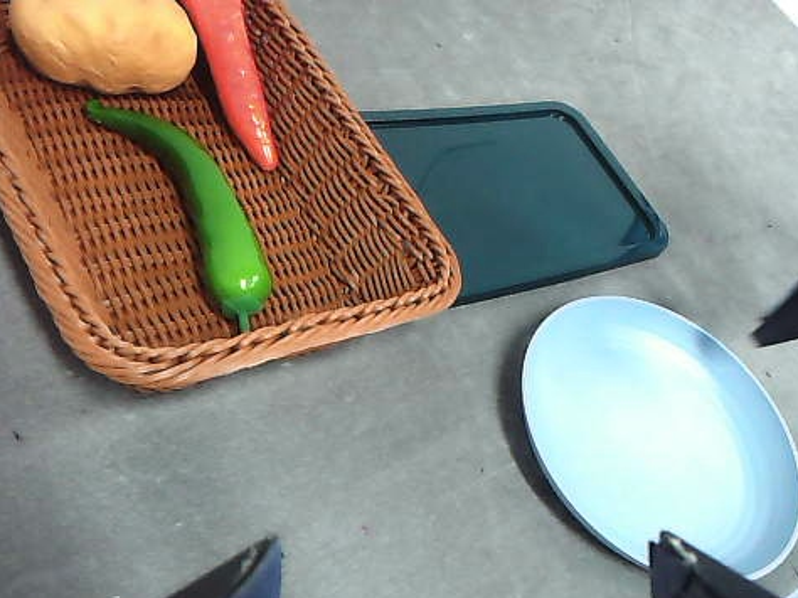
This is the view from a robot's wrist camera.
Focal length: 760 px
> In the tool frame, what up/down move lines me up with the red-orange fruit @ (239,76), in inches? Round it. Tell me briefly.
You'd move 4 in up.
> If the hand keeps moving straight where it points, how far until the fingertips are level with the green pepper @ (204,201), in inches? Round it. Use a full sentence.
Depth-wise, along the approach, the green pepper @ (204,201) lies in front of the fingers by 11 in.
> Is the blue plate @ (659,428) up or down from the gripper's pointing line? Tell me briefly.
Shift down.
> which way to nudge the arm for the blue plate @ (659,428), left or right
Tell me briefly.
Measured against the claw, the blue plate @ (659,428) lies right.
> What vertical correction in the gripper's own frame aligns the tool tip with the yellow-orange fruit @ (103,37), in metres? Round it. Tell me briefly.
Shift 0.11 m up.
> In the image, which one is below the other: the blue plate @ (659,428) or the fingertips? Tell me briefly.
In the image, the fingertips are below the blue plate @ (659,428).
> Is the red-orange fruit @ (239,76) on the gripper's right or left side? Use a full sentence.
To bring the tool in line with the red-orange fruit @ (239,76), nudge it left.
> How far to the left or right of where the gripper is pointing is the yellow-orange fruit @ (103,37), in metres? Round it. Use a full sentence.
Relative to the jaws, the side-to-side position of the yellow-orange fruit @ (103,37) is 0.19 m to the left.
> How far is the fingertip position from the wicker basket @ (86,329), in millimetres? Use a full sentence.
From the fingertips, the distance to the wicker basket @ (86,329) comes to 233 mm.
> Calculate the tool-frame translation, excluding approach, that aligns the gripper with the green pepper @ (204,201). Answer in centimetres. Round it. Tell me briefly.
Move 14 cm to the left and 3 cm up.
